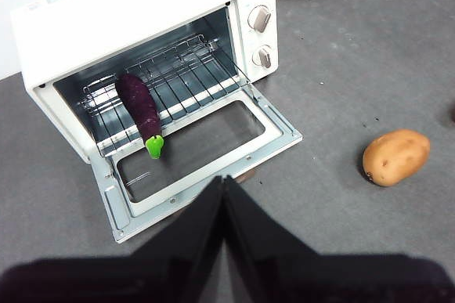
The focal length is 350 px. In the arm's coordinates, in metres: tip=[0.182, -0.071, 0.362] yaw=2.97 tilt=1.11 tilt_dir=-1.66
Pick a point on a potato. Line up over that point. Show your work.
Potato: at (396, 157)
Going straight down, the gripper lands: below the image
Gap right in the image ~ 0.178 m
Gap up in the image ~ 0.210 m
Image right, in the arm's axes = (cos(yaw), sin(yaw)) = (cos(2.97), sin(2.97)) = (-0.985, 0.171)
Image up, in the arm's axes = (-sin(yaw), cos(yaw)) = (-0.171, -0.985)
Move = gap right * image right + gap up * image up = 0.178 * (-0.985, 0.171) + 0.210 * (-0.171, -0.985) = (-0.211, -0.176) m
Target = tip + move = (0.182, -0.071) + (-0.211, -0.176) = (-0.029, -0.247) m
Distance to move = sqrt((-0.211)**2 + (-0.176)**2) = 0.275 m
Lined up already (within 0.02 m)? 0.275 >= 0.02, so no
